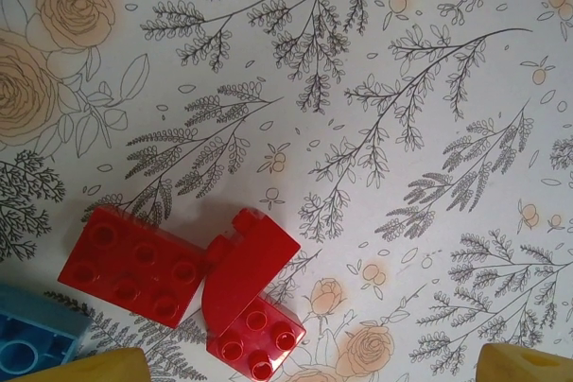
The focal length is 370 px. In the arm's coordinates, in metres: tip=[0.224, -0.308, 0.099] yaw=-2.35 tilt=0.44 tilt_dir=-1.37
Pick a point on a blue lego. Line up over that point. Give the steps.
Blue lego: pixel (28, 345)
Spot straight below the gripper: (269, 289)
Gap right in the picture ≈ -0.091 m
Gap up in the picture ≈ -0.011 m
Picture right, in the arm's axes = (cos(yaw), sin(yaw)) = (cos(-2.35), sin(-2.35)) = (-0.703, -0.711)
Picture up, in the arm's axes = (-sin(yaw), cos(yaw)) = (0.711, -0.703)
Move = gap right · picture right + gap up · picture up = -0.091 · (-0.703, -0.711) + (-0.011) · (0.711, -0.703) = (0.056, 0.072) m
Target = tip + move = (0.224, -0.308) + (0.056, 0.072) = (0.280, -0.236) m
Length of the move = √(0.056² + 0.072²) = 0.091 m
Lined up before the move (within 0.02 m)? 0.091 ≥ 0.02, so no
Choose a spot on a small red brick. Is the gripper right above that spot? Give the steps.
Small red brick: pixel (257, 338)
Spot straight below the gripper: (269, 289)
Gap right in the picture ≈ -0.007 m
Gap up in the picture ≈ -0.018 m
Picture right, in the arm's axes = (cos(yaw), sin(yaw)) = (cos(-2.35), sin(-2.35)) = (-0.703, -0.711)
Picture up, in the arm's axes = (-sin(yaw), cos(yaw)) = (0.711, -0.703)
Move = gap right · picture right + gap up · picture up = -0.007 · (-0.703, -0.711) + (-0.018) · (0.711, -0.703) = (-0.008, 0.018) m
Target = tip + move = (0.224, -0.308) + (-0.008, 0.018) = (0.216, -0.290) m
Length of the move = √((-0.008)² + 0.018²) = 0.01970 m
Lined up (within 0.02 m)? 0.01970 < 0.02, so yes
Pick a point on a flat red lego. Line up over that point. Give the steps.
Flat red lego: pixel (132, 268)
Spot straight below the gripper: (269, 289)
Gap right in the picture ≈ -0.054 m
Gap up in the picture ≈ 0.015 m
Picture right, in the arm's axes = (cos(yaw), sin(yaw)) = (cos(-2.35), sin(-2.35)) = (-0.703, -0.711)
Picture up, in the arm's axes = (-sin(yaw), cos(yaw)) = (0.711, -0.703)
Move = gap right · picture right + gap up · picture up = -0.054 · (-0.703, -0.711) + 0.015 · (0.711, -0.703) = (0.049, 0.028) m
Target = tip + move = (0.224, -0.308) + (0.049, 0.028) = (0.273, -0.280) m
Length of the move = √(0.049² + 0.028²) = 0.056 m
Lined up before the move (within 0.02 m)? 0.056 ≥ 0.02, so no
